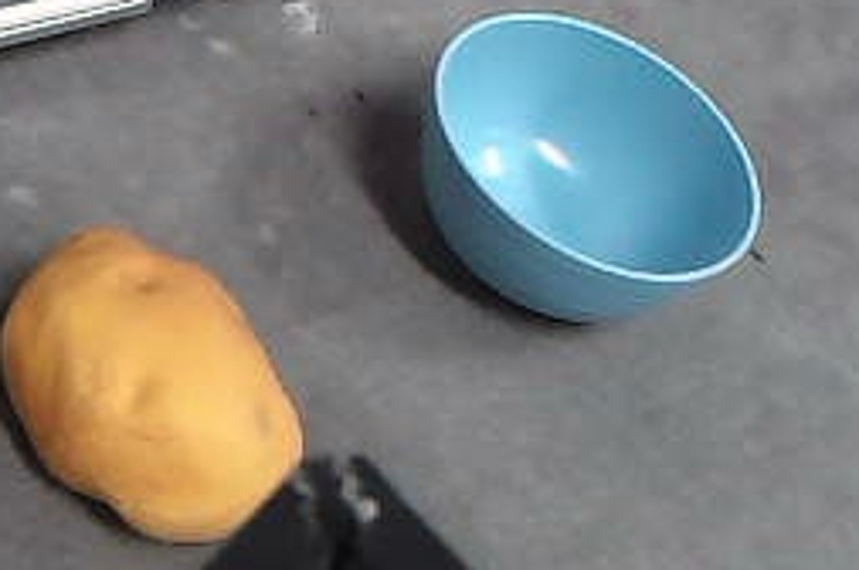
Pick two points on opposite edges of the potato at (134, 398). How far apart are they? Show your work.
Actual size ≈ 6.8 cm
Opposite edges: (55, 479), (232, 301)
Size in the image = √((232 − 55)² + (479 − 301)²) = 251 px
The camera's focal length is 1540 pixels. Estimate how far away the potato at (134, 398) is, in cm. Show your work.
Distance from the camera = focal length × actual size ÷ size in the image = 1540 × 6.8 ÷ 251 = 41.7 cm
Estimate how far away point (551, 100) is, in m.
0.57
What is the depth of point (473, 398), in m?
0.50
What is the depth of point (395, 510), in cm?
11.6
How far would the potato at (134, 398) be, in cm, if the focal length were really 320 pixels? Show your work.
Distance from the camera = focal length × actual size ÷ size in the image = 320 × 6.8 ÷ 251 = 8.7 cm
